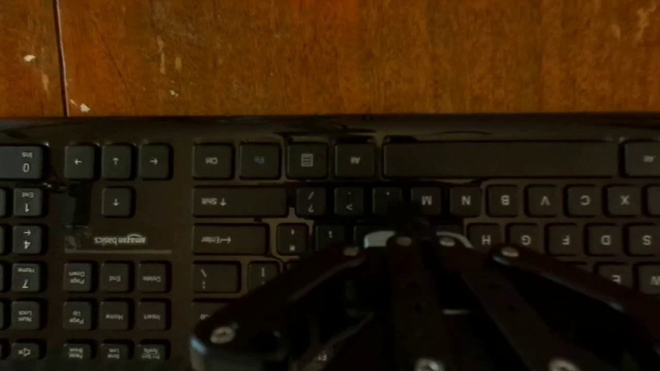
Report the point-to-point distance between the spot at x=357, y=70 and the long space bar at pixel x=500, y=159. No need to be exact.
86 mm.
The spot at x=589, y=195 from the spot at x=455, y=334, distance? No need to be exact.
138 mm.
In this picture, how far from the camera is the long space bar at pixel x=500, y=159? No need to be exact.
184 mm.
